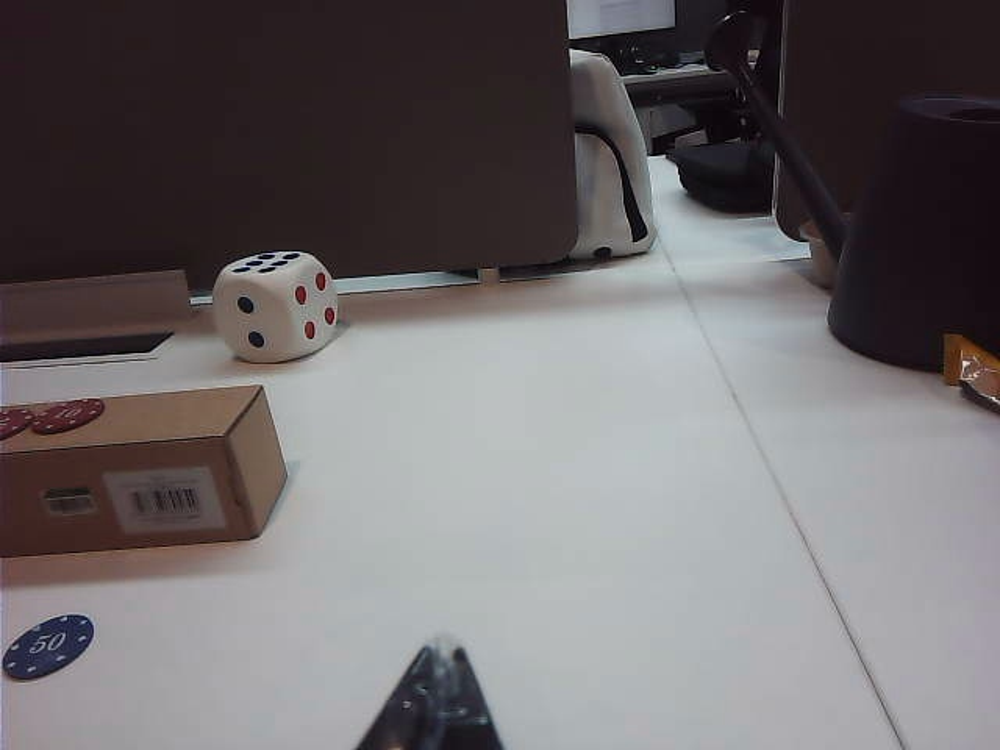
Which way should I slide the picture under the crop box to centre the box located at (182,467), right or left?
right
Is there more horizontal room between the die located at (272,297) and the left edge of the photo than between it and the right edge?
no
